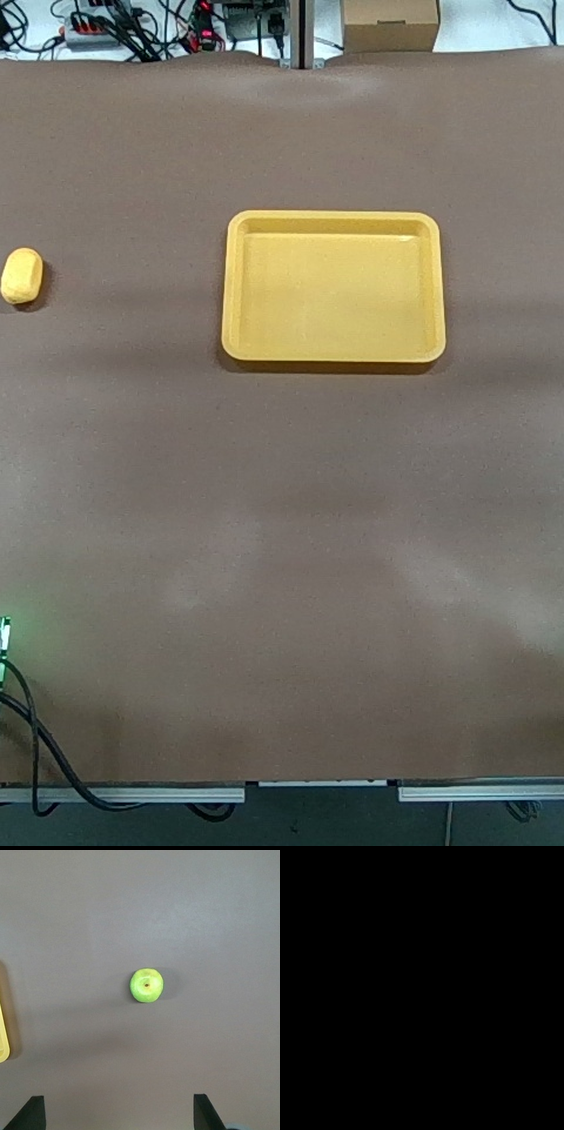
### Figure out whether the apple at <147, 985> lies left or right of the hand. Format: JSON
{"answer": "right"}

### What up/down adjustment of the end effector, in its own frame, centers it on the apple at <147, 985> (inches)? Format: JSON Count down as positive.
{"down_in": -2.5}

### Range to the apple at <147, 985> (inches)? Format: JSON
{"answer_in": 21.7}

